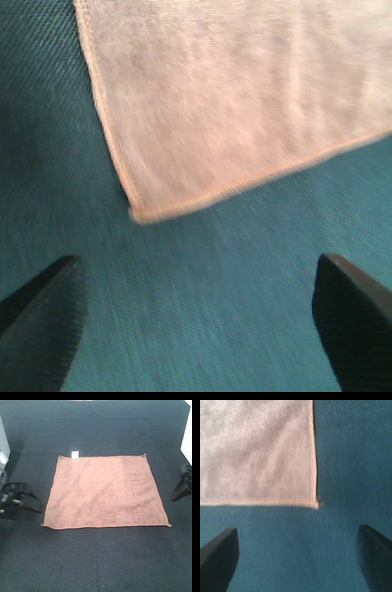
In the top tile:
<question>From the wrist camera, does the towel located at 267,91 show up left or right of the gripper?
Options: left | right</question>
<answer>right</answer>
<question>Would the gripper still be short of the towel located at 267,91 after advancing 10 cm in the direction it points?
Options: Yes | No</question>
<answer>Yes</answer>
